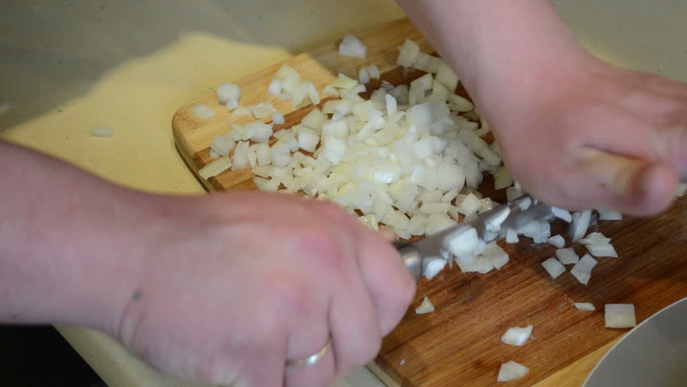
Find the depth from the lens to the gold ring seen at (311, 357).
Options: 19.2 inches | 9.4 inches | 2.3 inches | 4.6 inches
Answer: 19.2 inches
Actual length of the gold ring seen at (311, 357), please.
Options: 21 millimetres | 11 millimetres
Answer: 21 millimetres
